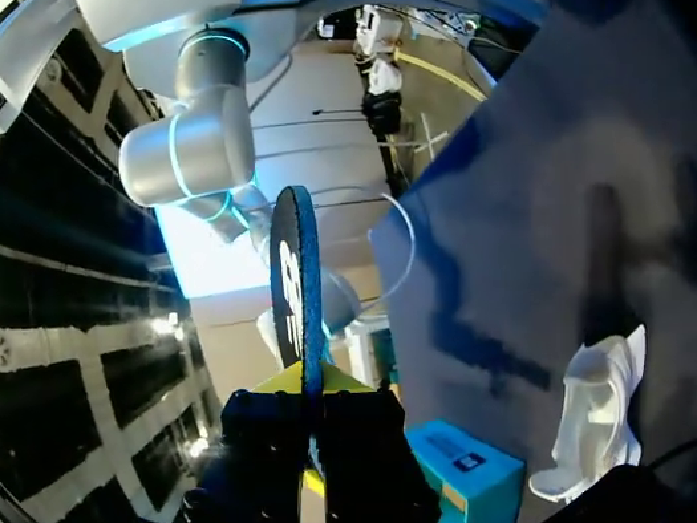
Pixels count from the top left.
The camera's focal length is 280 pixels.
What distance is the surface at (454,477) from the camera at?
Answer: 0.388 m
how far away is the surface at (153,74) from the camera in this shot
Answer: 0.349 m
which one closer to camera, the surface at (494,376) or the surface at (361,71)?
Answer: the surface at (494,376)
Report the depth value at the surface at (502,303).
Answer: 0.441 m
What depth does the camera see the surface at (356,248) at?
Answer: 2.170 m
